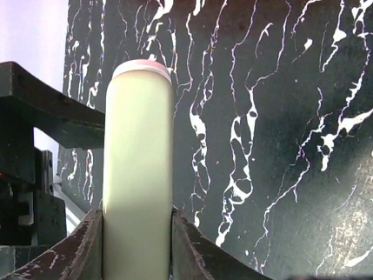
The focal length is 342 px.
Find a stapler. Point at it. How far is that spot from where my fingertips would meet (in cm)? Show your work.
Where the fingertips would meet: pixel (139, 220), depth ~ 14.9 cm
Stapler: pixel (137, 137), depth ~ 13.8 cm
Ahead = object depth - fingertip depth = 13.8 - 14.9 = -1.1 cm
Right of the fingertips ~ -0.1 cm
Down from the fingertips ~ -3.5 cm
Straight-line distance = sqrt(ahead**2 + right**2 + down**2) = sqrt((-1.1)**2 + (-0.1)**2 + (-3.5)**2) = 3.7 cm
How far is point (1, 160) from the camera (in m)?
0.182
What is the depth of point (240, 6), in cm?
28.5
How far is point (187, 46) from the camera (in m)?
0.338
